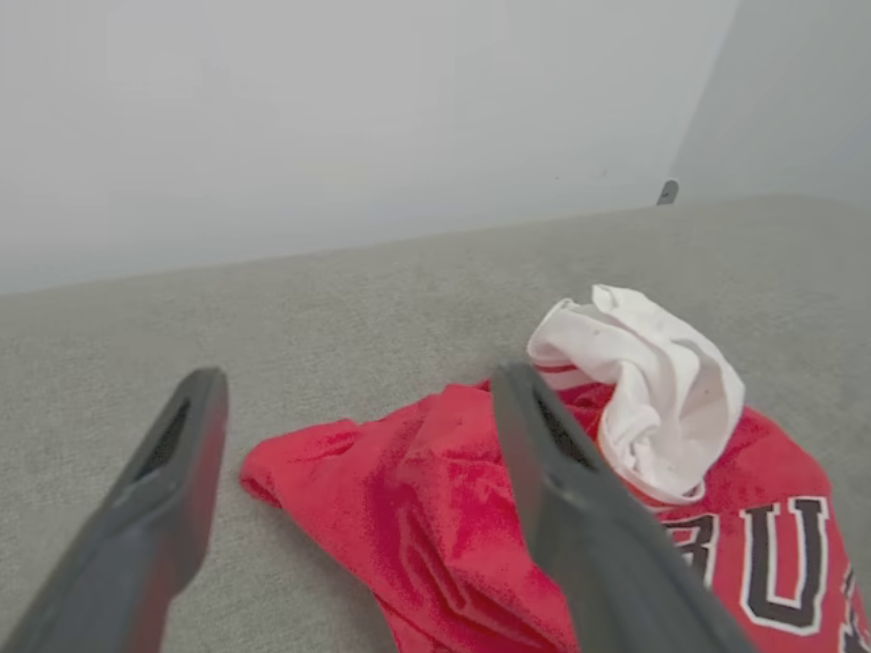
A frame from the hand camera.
Along its longest axis, how long is the garment near (611, 341) (inches)?
3
depth of the garment near (611, 341)
(in inches)
10
